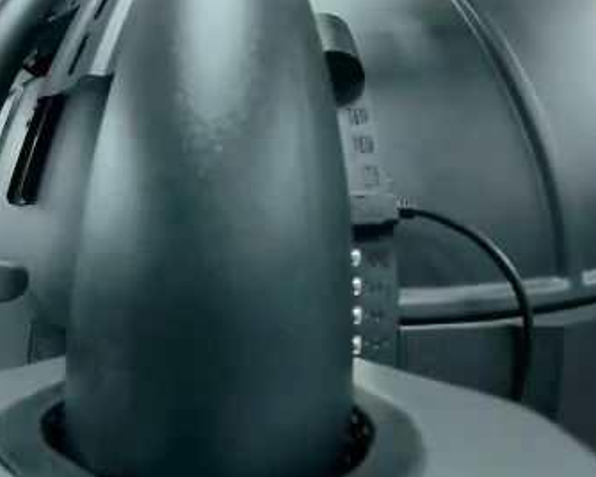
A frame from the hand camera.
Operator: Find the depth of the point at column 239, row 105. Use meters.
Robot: 0.063 m
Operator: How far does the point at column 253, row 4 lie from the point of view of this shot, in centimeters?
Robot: 7.2 cm
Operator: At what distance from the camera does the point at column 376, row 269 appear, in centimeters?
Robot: 15.0 cm
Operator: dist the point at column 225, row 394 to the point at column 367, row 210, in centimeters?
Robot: 12.1 cm
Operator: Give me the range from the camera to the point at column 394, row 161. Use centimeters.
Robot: 16.6 cm
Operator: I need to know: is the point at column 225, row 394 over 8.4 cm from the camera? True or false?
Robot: False
